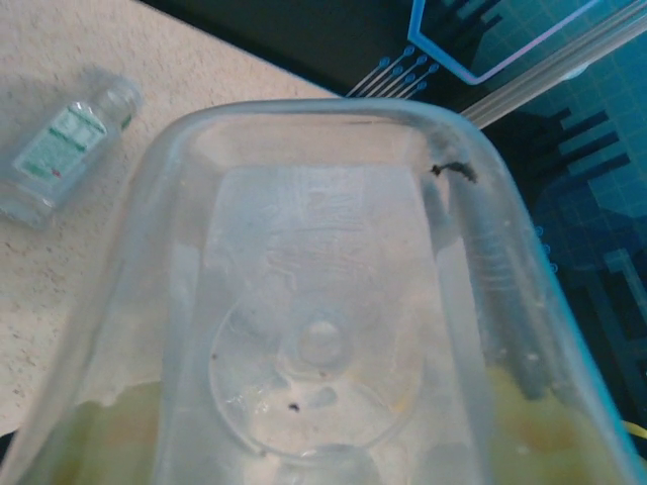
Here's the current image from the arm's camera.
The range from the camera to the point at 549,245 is 71 cm.
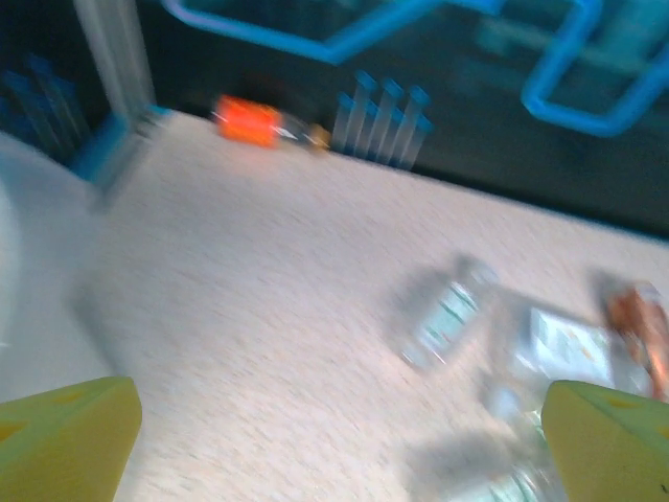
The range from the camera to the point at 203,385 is 41 cm.
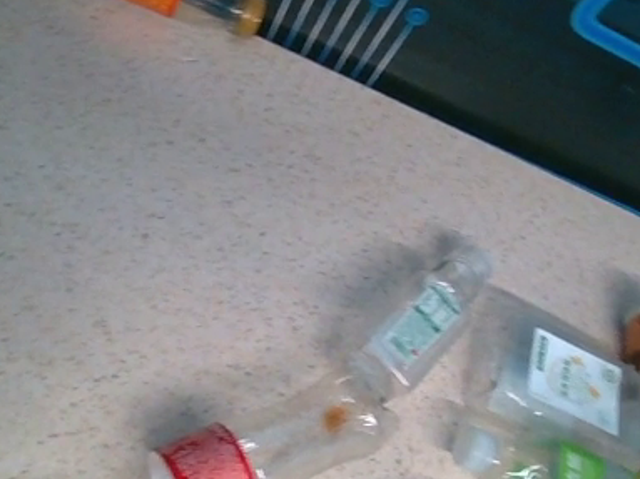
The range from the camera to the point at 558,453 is 48 cm.
